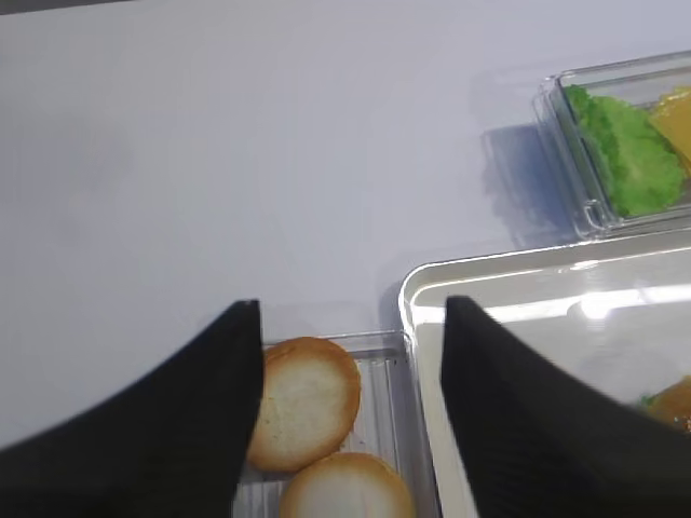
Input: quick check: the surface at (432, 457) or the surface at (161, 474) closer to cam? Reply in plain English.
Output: Weighing the surface at (432, 457) against the surface at (161, 474) for camera distance, the nearer is the surface at (161, 474).
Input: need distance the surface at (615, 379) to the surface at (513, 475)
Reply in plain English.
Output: Straight-line distance, the surface at (615, 379) to the surface at (513, 475): 0.388m.
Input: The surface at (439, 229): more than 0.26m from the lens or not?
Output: Yes
